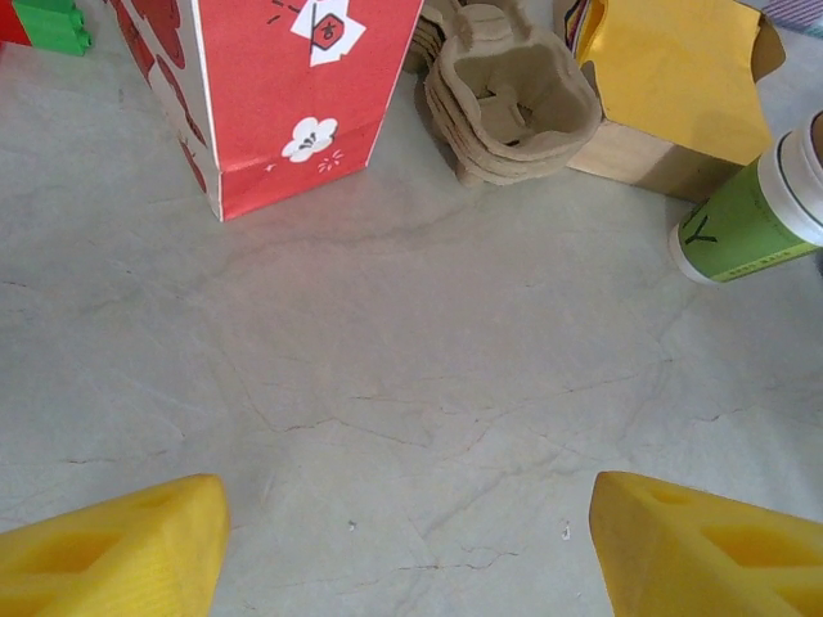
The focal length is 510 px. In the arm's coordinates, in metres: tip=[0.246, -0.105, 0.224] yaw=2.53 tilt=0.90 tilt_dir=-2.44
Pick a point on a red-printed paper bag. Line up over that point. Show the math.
Red-printed paper bag: pixel (273, 89)
Where the gripper would land: (289, 516)
Error right in the picture ≈ -0.035 m
Error up in the picture ≈ 0.186 m
Picture right, in the arm's axes = (cos(yaw), sin(yaw)) = (cos(2.53), sin(2.53)) = (-0.819, 0.574)
Picture up, in the arm's axes = (-sin(yaw), cos(yaw)) = (-0.574, -0.819)
Move = error right · picture right + error up · picture up = -0.035 · (-0.819, 0.574) + 0.186 · (-0.574, -0.819) = (-0.078, -0.172) m
Goal = tip + move = (0.246, -0.105) + (-0.078, -0.172) = (0.168, -0.277) m
Length of the move = √((-0.078)² + (-0.172)²) = 0.189 m
Already lined up (within 0.02 m)? 0.189 ≥ 0.02, so no
